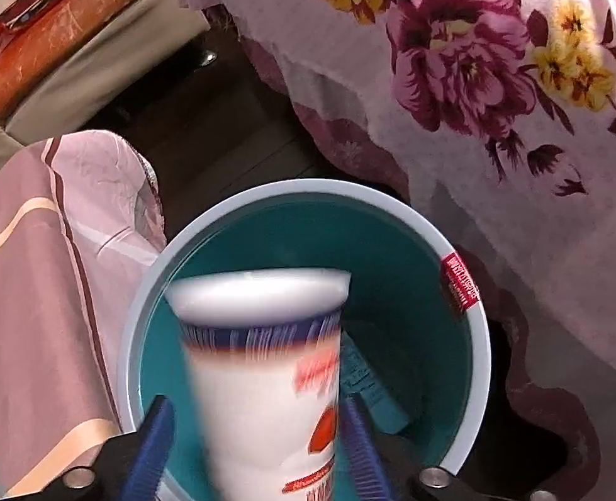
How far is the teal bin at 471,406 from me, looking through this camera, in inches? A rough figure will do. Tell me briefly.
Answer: Close to 7 in.
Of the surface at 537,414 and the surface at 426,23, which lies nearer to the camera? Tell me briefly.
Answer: The surface at 426,23 is closest.
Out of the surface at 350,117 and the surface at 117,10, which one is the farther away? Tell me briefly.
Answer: The surface at 117,10.
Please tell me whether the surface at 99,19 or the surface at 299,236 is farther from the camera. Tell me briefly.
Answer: I think the surface at 99,19.
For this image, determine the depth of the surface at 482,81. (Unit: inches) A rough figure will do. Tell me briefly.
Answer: It's 7 in away.
